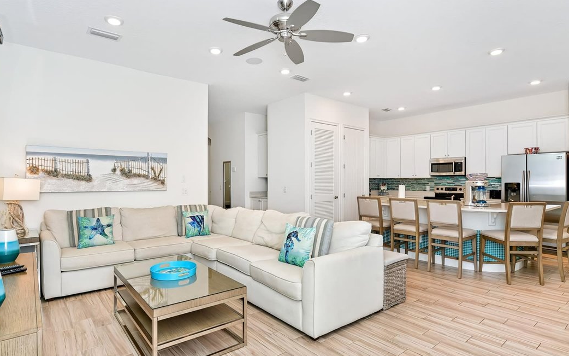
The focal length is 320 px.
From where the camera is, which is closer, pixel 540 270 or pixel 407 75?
pixel 540 270

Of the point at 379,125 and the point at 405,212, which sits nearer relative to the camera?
the point at 405,212

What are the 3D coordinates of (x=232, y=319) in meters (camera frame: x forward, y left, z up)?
(2.31, 0.39, -1.04)

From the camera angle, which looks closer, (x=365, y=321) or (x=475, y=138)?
(x=365, y=321)

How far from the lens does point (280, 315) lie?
2721 millimetres

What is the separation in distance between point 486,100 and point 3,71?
762cm

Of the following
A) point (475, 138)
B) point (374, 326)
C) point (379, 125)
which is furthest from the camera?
point (379, 125)

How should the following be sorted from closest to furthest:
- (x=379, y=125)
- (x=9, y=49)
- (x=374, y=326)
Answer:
(x=374, y=326) → (x=9, y=49) → (x=379, y=125)

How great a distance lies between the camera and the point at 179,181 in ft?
16.0

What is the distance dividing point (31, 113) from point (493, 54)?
5.61m

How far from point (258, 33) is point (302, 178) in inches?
110

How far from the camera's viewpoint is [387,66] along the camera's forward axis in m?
4.53

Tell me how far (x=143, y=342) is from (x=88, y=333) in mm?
591

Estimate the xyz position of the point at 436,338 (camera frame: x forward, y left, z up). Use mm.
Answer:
(2604, -1201, -1280)

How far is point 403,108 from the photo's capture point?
7005 millimetres

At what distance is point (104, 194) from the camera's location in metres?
4.18

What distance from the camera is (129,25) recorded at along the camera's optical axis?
3204 mm

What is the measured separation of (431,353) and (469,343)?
0.41 m

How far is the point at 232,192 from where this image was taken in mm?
7512

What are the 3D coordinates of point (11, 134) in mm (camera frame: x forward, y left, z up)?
(3541, 3155, 498)

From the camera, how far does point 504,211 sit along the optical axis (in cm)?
421

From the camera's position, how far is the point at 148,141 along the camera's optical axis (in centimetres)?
459

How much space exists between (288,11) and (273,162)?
3577mm
